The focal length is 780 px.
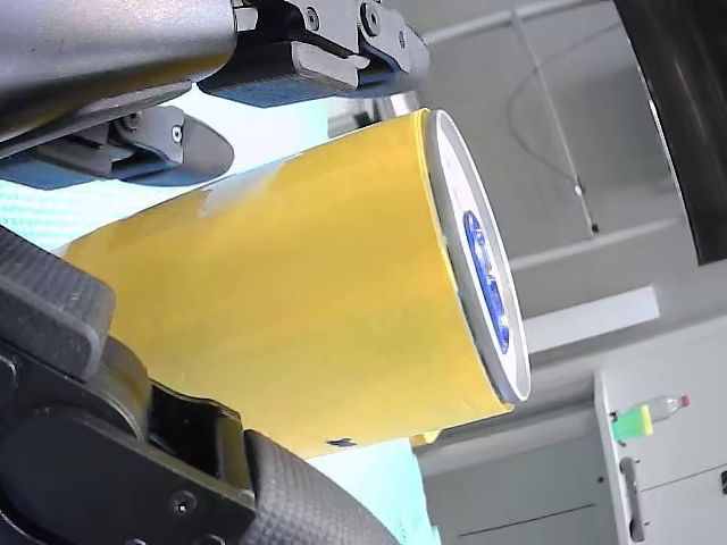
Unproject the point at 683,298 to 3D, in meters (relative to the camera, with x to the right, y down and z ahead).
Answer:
(1.190, -0.042, 2.206)

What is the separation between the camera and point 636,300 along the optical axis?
89.98 inches

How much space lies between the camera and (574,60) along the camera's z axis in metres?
2.313

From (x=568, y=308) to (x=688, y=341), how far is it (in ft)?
1.521

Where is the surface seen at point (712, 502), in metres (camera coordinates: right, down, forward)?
(1.229, 0.587, 1.972)

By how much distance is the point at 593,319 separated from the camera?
2340 millimetres

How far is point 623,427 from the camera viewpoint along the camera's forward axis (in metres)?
1.538

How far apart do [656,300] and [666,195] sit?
34.1 cm

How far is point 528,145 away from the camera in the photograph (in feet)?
7.847

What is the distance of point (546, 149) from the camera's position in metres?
2.368

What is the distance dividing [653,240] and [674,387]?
1.629 ft

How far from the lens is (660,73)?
2.060 meters

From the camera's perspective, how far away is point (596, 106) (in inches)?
90.31

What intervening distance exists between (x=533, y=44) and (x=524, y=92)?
0.181 m

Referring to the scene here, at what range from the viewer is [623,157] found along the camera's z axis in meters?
2.268

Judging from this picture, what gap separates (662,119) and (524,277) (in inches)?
28.15

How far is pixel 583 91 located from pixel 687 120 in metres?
0.408

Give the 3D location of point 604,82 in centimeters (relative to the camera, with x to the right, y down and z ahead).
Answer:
(96.9, -75.9, 227.8)
